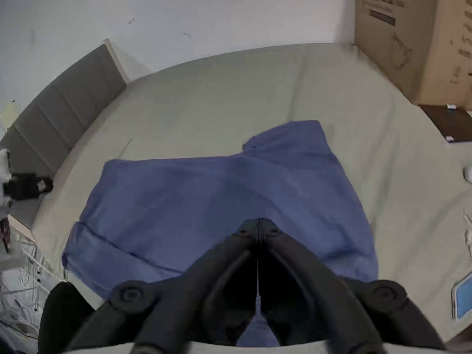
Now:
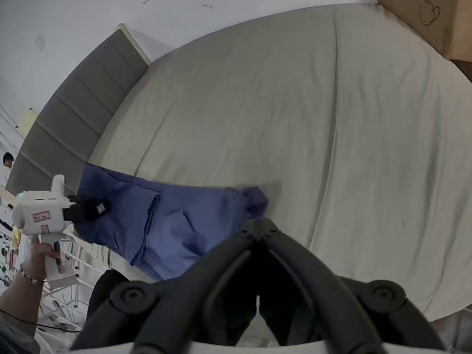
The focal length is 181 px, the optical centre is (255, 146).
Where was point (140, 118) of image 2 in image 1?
[107, 141]
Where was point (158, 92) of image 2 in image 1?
[128, 116]
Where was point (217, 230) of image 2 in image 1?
[152, 265]
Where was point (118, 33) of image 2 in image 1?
[102, 48]
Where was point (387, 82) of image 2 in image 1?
[340, 131]
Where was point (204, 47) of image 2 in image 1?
[178, 76]
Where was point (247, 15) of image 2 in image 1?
[224, 47]
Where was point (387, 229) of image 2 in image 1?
hidden
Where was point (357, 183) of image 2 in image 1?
hidden
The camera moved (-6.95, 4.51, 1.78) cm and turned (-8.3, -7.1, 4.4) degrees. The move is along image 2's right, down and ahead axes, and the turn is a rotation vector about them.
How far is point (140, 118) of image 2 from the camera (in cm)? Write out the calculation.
Same point in image 1: (107, 141)
Lens distortion: too large to triangulate
Depth ≈ 61.2 cm
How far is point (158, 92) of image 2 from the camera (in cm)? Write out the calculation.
Same point in image 1: (128, 116)
Lens distortion: too large to triangulate
Depth ≈ 68.4 cm
